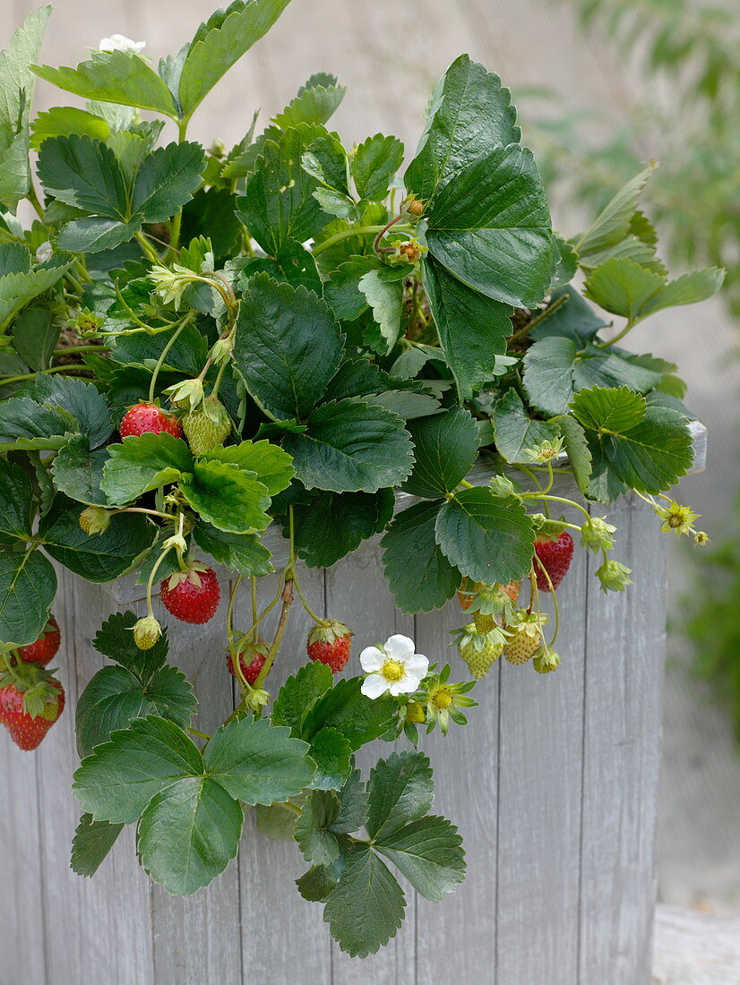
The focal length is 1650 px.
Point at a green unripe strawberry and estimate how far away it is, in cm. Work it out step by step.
Location: (206, 426)
Endpoints: (193, 453), (219, 401)
Span in pixels = √((219 − 193)² + (453 − 401)²) = 58 px
Actual span ≈ 2.2 cm
Depth = focal length × actual span / span in pixels = 1650 × 2.2 / 58 = 62.6 cm
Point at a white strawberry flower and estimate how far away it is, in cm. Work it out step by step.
Location: (392, 668)
Endpoints: (363, 680), (424, 656)
Span in pixels = √((424 − 363)² + (680 − 656)²) = 66 px
Actual span ≈ 2.6 cm
Depth = focal length × actual span / span in pixels = 1650 × 2.6 / 66 = 65.0 cm
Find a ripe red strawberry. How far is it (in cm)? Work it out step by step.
Location: (149, 422)
Endpoints: (122, 420), (179, 423)
Span in pixels = √((179 − 122)² + (423 − 420)²) = 57 px
Actual span ≈ 2.2 cm
Depth = focal length × actual span / span in pixels = 1650 × 2.2 / 57 = 63.7 cm
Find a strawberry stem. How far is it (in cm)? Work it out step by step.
Location: (166, 352)
Endpoints: (149, 402), (188, 312)
Span in pixels = √((188 − 149)² + (402 − 312)²) = 98 px
Actual span ≈ 3.8 cm
Depth = focal length × actual span / span in pixels = 1650 × 3.8 / 98 = 64.0 cm
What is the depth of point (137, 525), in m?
0.65
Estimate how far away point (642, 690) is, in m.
0.86
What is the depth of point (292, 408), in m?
0.66
